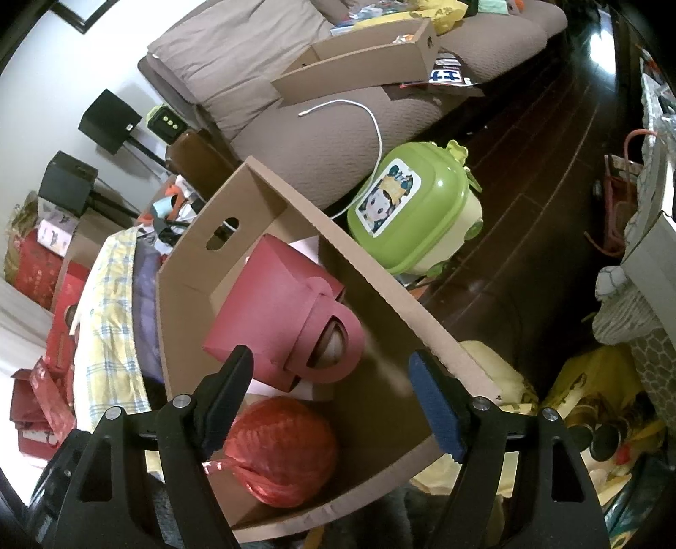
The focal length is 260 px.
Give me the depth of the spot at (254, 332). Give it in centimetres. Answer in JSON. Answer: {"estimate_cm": 20.3}
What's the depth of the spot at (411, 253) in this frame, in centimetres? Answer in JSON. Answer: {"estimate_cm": 45.5}
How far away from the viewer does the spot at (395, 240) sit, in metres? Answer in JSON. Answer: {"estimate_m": 0.446}
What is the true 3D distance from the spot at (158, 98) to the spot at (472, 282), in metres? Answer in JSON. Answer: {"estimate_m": 1.341}
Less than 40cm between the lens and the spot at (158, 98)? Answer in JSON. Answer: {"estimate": false}
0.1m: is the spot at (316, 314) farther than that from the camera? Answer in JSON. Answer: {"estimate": true}
